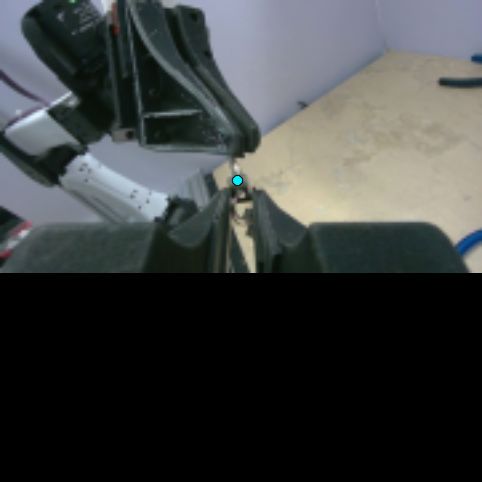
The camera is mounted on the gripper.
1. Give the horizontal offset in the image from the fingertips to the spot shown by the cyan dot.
left by 0.3 cm
